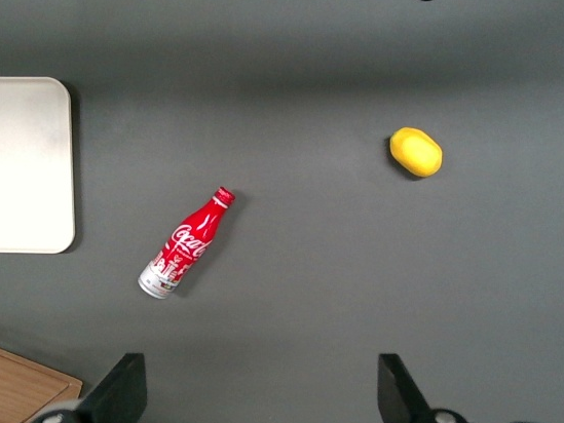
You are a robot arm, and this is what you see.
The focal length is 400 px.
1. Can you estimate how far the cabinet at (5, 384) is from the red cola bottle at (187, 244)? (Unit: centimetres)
33.5 centimetres
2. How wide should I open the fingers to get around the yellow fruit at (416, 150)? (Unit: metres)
0.080 metres
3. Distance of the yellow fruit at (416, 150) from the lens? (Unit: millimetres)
545 millimetres
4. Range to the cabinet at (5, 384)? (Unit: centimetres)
56.6 centimetres
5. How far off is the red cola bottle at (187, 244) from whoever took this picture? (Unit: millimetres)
557 millimetres
